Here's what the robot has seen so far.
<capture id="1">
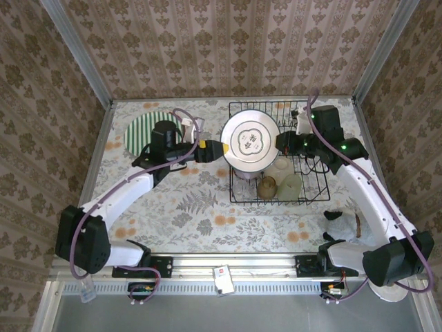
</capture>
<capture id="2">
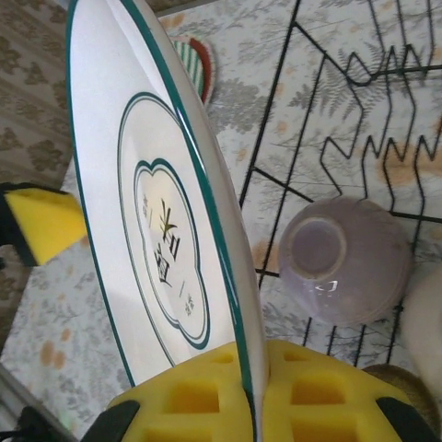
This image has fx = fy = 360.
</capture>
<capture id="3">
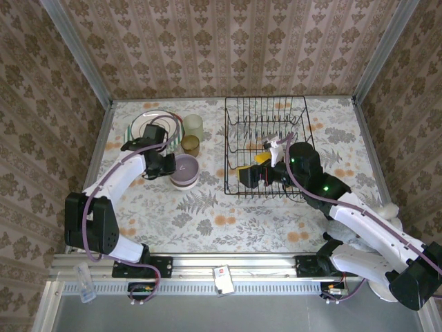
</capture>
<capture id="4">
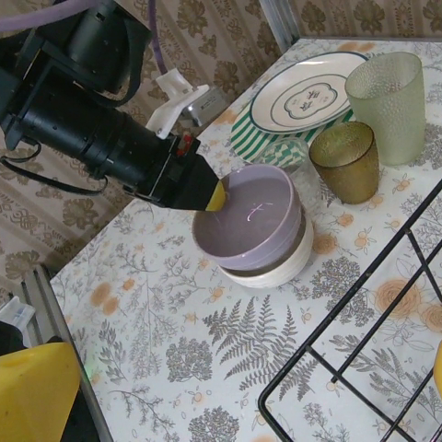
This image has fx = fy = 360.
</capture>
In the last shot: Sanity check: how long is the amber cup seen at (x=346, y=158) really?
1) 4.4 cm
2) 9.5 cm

2

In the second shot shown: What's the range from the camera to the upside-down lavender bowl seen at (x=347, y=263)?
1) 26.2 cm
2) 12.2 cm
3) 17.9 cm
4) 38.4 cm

1

